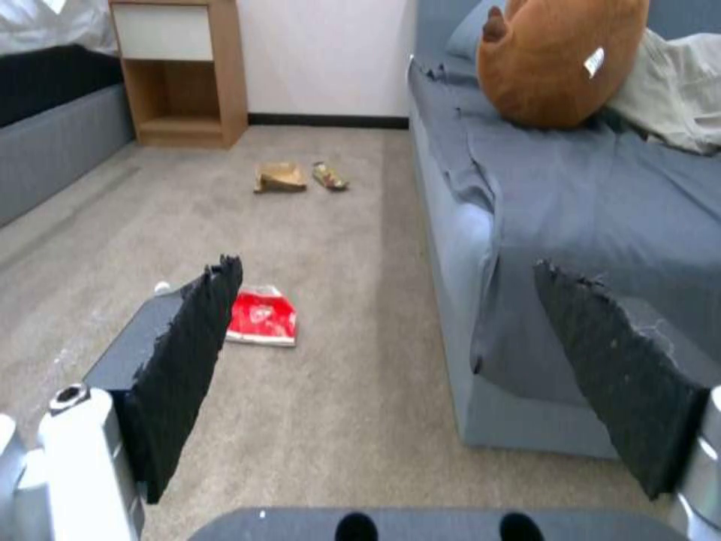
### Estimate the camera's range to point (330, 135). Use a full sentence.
Along the camera's viewing axis, point (330, 135) is 1791 mm out.

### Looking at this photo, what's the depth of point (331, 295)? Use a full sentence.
From where the picture was taken, point (331, 295) is about 884 mm away.

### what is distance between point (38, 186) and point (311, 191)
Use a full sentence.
The actual distance between point (38, 186) and point (311, 191) is close to 875 mm.

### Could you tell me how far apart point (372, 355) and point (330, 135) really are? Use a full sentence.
The distance separating point (372, 355) and point (330, 135) is roughly 1228 mm.

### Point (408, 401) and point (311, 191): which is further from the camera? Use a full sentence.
Of the two, point (408, 401) and point (311, 191), the farther is point (311, 191).

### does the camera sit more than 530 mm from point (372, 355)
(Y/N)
Y

